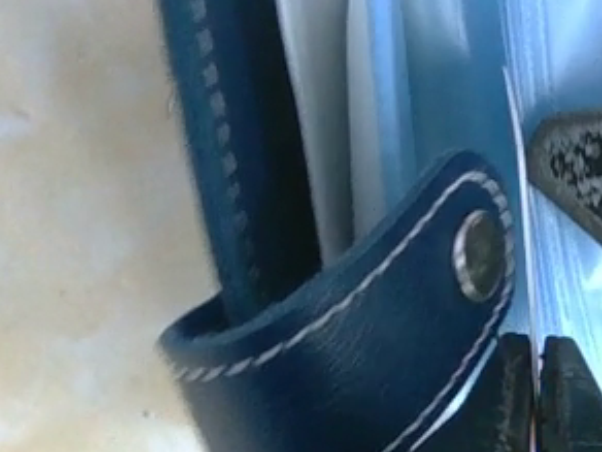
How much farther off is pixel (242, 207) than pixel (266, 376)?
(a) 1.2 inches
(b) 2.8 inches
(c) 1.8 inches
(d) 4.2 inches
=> a
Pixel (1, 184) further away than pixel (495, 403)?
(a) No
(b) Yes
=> b
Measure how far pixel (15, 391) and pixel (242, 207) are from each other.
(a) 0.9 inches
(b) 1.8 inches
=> b
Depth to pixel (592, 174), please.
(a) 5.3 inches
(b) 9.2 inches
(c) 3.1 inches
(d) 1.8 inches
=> a
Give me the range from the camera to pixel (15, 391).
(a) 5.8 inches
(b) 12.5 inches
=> a
